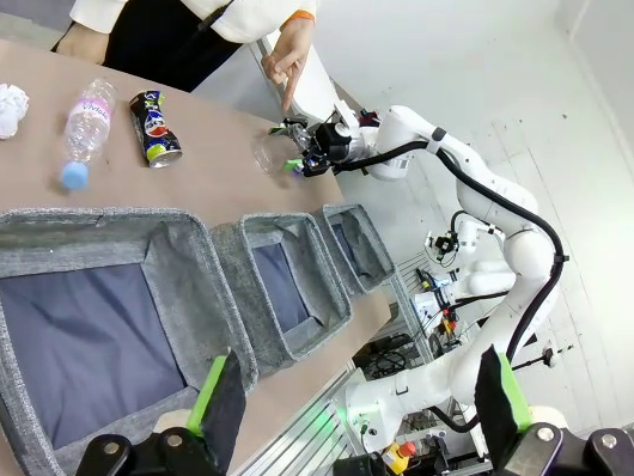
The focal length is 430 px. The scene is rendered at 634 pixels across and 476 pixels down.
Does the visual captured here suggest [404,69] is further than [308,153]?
Yes

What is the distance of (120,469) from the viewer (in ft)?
0.265

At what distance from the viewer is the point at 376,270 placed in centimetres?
116.8

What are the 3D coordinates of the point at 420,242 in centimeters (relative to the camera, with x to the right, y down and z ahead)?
(94.0, 3.6, 387.0)

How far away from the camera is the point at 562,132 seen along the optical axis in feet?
10.753

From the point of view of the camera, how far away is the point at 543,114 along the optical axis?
3338 millimetres

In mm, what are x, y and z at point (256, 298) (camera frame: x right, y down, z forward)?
(-82, 81, 579)

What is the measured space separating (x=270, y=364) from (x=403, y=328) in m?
1.730

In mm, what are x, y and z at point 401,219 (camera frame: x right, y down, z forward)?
(774, -172, 3933)

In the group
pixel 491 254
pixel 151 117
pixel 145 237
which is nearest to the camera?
pixel 145 237

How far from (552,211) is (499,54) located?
4.893 feet

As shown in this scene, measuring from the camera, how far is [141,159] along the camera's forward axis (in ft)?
1.913

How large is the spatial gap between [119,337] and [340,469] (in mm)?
713

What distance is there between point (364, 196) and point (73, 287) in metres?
3.767

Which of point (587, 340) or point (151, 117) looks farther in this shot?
point (587, 340)

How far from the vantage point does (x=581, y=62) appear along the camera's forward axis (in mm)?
3151

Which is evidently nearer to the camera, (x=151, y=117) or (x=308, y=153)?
(x=151, y=117)

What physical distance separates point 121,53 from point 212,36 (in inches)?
7.13

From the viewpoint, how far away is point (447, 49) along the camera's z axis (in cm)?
332.3

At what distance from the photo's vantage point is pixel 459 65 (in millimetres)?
3603

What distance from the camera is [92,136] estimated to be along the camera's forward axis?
451 millimetres

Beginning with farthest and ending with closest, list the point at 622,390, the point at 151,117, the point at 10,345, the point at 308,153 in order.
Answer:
the point at 622,390
the point at 308,153
the point at 151,117
the point at 10,345

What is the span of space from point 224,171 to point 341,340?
1.409 ft
